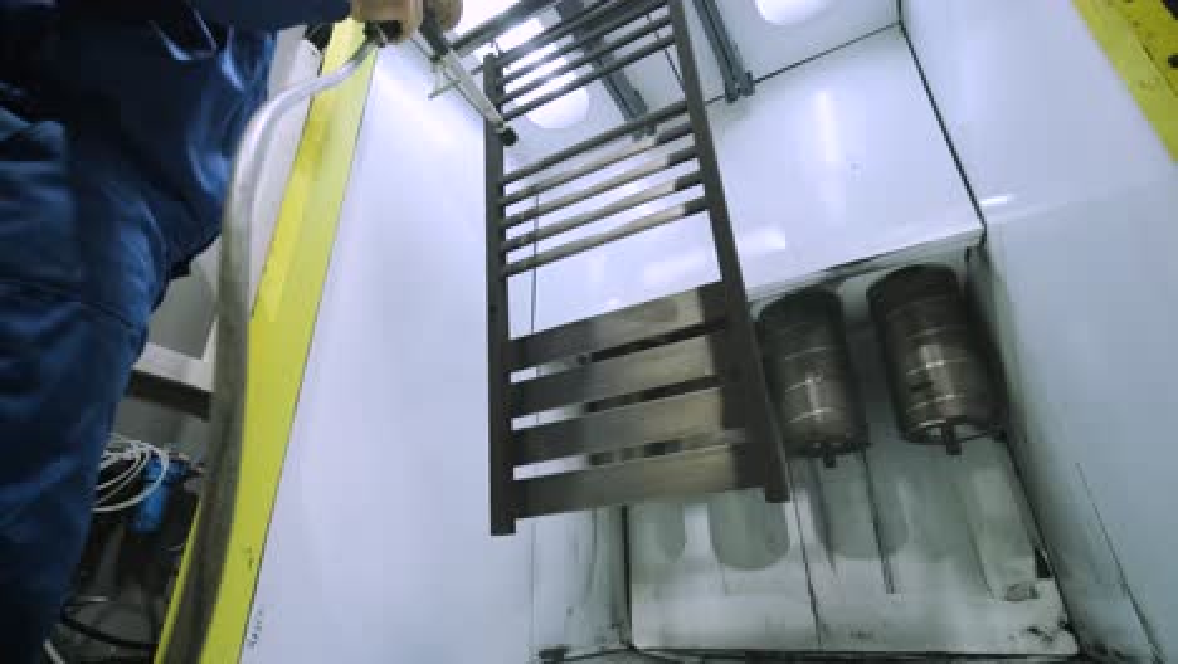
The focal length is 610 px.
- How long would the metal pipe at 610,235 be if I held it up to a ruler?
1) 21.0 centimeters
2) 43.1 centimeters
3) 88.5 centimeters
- 2) 43.1 centimeters
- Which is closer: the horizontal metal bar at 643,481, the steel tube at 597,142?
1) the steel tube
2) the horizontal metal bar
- 2) the horizontal metal bar
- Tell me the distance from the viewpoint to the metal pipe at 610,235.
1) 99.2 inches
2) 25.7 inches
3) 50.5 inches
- 3) 50.5 inches
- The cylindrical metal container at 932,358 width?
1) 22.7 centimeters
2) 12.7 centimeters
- 1) 22.7 centimeters
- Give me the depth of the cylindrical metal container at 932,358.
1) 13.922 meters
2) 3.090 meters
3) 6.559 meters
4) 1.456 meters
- 4) 1.456 meters
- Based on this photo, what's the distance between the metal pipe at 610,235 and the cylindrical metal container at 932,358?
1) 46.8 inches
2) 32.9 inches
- 2) 32.9 inches
